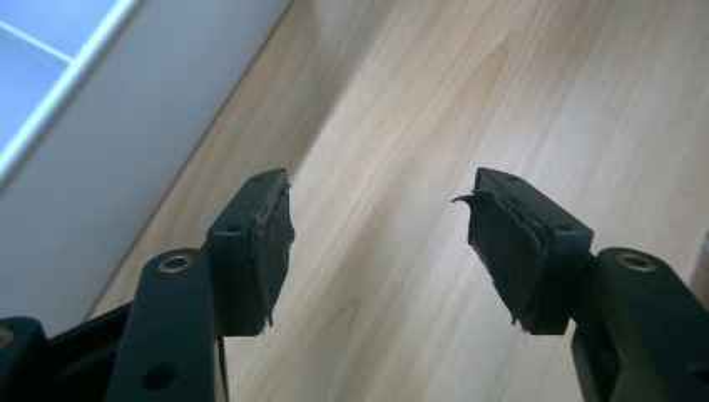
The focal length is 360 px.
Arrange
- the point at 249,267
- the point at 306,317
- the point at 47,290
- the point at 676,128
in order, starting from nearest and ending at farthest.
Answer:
the point at 249,267, the point at 47,290, the point at 306,317, the point at 676,128

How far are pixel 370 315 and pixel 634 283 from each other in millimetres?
104

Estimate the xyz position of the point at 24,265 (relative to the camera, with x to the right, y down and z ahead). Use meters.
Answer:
(-0.091, 0.018, 0.099)

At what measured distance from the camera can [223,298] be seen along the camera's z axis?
0.252 feet

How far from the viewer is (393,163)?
16.5cm

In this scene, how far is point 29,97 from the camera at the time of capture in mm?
156

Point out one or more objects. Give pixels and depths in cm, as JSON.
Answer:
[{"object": "wooden table", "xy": [435, 108], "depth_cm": 17.1}]

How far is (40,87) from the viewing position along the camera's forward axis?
6.17 inches

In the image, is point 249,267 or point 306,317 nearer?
point 249,267

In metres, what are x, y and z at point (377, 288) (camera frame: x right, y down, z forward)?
(0.009, 0.037, 0.154)

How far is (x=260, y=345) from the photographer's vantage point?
0.149m

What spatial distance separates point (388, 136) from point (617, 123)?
0.111 metres

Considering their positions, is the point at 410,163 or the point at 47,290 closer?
the point at 47,290

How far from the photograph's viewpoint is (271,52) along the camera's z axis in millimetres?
175

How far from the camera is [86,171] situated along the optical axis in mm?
103

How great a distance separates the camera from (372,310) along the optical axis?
15.3 centimetres

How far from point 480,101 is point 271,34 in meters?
0.106

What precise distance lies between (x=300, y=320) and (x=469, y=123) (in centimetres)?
11.7
